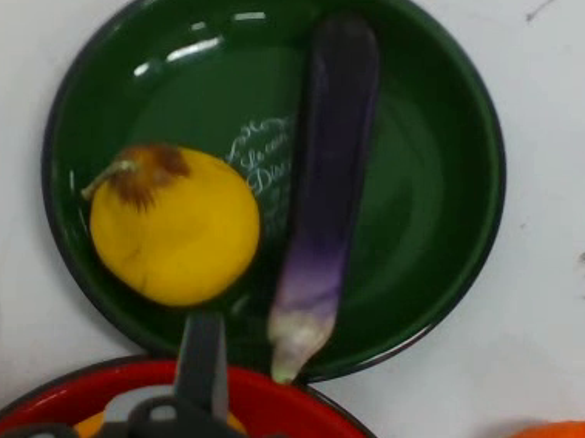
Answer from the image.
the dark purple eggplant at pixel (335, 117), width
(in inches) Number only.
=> 1.3
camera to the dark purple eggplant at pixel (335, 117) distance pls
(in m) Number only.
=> 0.451
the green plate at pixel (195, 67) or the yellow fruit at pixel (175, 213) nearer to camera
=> yellow fruit
